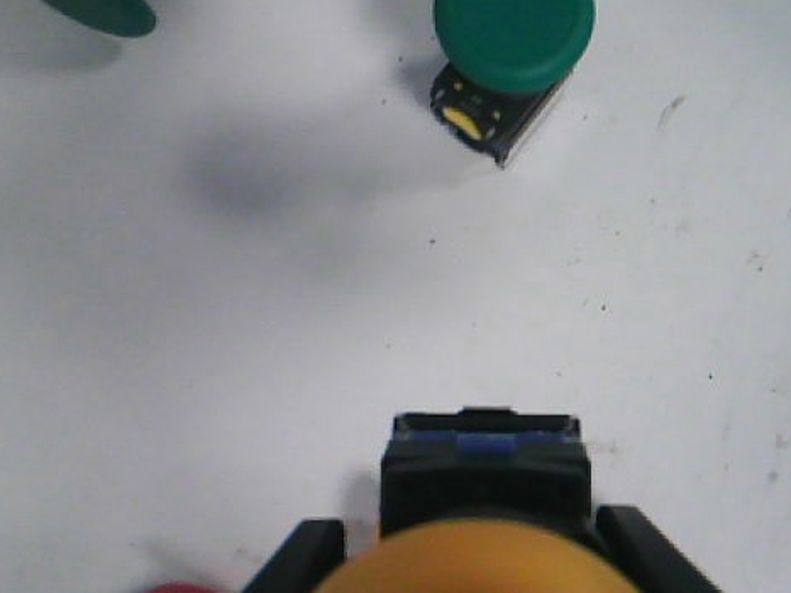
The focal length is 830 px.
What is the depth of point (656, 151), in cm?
27.7
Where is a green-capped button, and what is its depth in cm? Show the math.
Position in the image: (515, 11)
Endpoints: (434, 17), (593, 17)
Apparent size = 593 - 434 = 159 px
True size ≈ 3.9 cm
Depth = focal length * true size / apparent size = 830 * 3.9 / 159 = 20.4 cm
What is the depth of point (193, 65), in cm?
27.0
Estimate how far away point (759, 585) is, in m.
0.274
